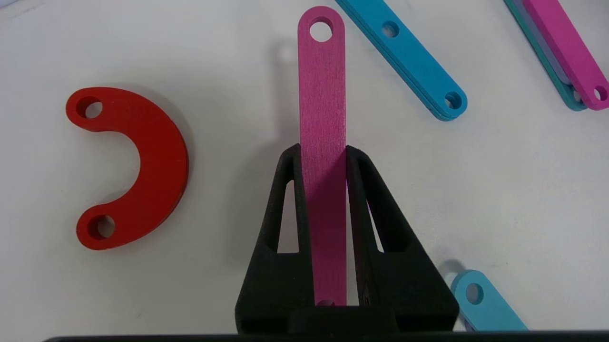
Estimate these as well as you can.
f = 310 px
Query: Tell me the distance from the viewpoint to the red C-curve at column 152, row 162. Tell me briefly.
Result: About 5.2 in from the camera.
Query: Depth of the bar at column 322, row 95 from the viewer? Tell me briefly.
Result: I'd say 4.5 in.
Query: Distance, the spot at column 128, row 272 to the bar at column 322, row 95? Tell me briefly.
Result: Around 4.2 in.
Query: Are the camera and the spot at column 229, row 28 separated by more than 9.7 in? Write 1 for yes and 0 for no.
Result: 0
Query: In this picture, how far from the camera is the spot at column 524, row 203? Tell me briefly.
Result: Somewhere near 6.5 in.
Query: Does the gap between the lens and the spot at column 128, row 272 exceed 9 in? Write 1 for yes and 0 for no.
Result: 0
Query: Can you tell how much farther the camera is from the spot at column 549, row 173 than from the spot at column 66, row 280? Tell me briefly.
Result: Just about 2.0 in.
Query: Along the viewing direction, how far away is the spot at column 198, row 32? Tell me briefly.
Result: I'd say 6.0 in.
